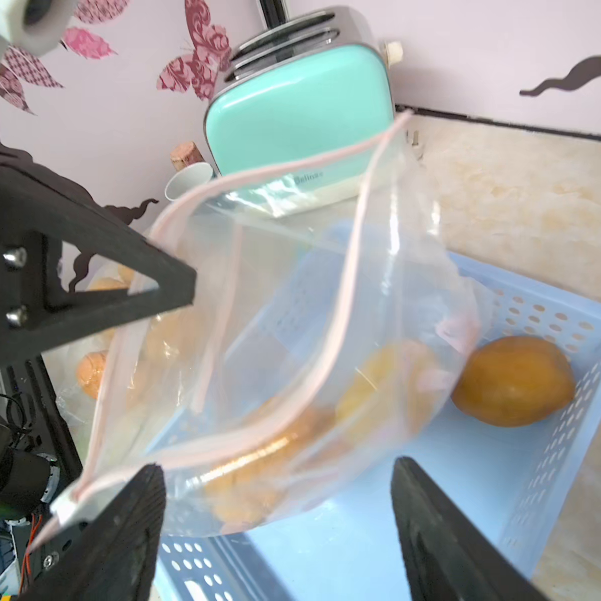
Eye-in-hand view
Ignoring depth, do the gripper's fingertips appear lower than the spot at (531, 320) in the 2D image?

Yes.

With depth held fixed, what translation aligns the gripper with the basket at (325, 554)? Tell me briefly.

Correction is 1.5 inches to the right and 8.8 inches down.

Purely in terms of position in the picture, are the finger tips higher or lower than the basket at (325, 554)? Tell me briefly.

The finger tips are higher in the picture.

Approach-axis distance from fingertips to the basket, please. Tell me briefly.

That'd be 3.9 inches.

